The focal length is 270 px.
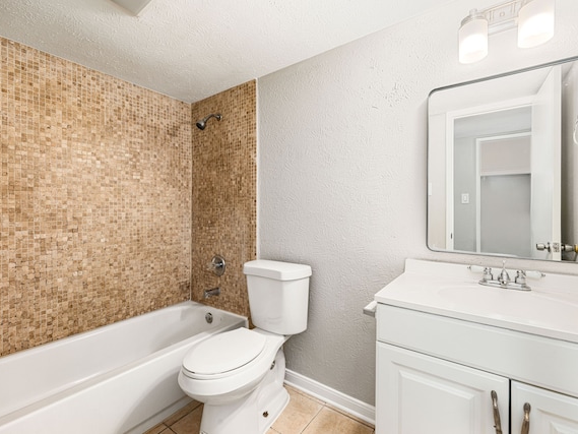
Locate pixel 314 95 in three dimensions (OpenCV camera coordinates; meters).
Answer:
(0.16, -0.76, 1.68)

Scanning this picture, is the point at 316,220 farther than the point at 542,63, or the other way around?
the point at 316,220

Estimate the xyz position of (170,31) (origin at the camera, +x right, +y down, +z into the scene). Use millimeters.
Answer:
(-624, -982, 1461)

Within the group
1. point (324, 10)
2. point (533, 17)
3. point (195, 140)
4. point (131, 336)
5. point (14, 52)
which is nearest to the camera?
point (533, 17)

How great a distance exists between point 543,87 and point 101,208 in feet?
8.19

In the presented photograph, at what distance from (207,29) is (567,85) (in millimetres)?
1645

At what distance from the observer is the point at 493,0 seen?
1119 millimetres

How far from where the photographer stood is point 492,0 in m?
1.12

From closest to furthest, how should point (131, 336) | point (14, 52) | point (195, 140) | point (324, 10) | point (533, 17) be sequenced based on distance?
point (533, 17) → point (324, 10) → point (14, 52) → point (131, 336) → point (195, 140)

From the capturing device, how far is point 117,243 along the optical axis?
6.48ft

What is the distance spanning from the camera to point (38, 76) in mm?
1648

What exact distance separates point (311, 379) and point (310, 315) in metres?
0.40

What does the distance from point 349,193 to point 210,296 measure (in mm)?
1397

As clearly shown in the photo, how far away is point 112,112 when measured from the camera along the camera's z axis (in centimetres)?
194

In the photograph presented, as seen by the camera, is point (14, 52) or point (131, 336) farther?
point (131, 336)

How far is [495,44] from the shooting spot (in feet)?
3.71

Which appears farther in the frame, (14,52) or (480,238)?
(14,52)

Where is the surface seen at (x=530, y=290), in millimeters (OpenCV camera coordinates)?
(954, 288, 1020)

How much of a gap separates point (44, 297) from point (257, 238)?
4.24 feet

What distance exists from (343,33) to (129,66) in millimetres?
1378

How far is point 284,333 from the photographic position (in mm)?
1600

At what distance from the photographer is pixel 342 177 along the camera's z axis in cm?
157

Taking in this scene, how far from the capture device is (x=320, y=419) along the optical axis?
1.50m
